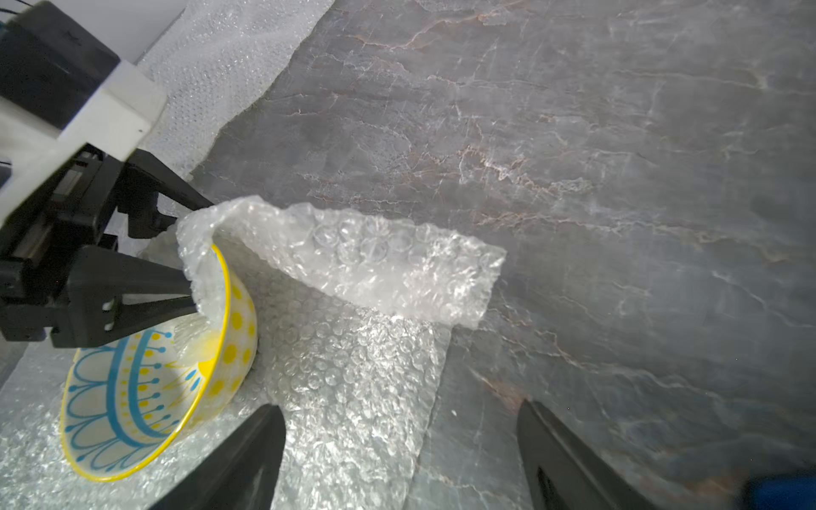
Where would you grab the cream bowl at pixel x=145, y=398, its left or right side, to pull it out toward the nearest side edge of the image?

left

When the cream bowl at pixel x=145, y=398 is dragged toward the photo's centre, which side of it trails, right or left?

left

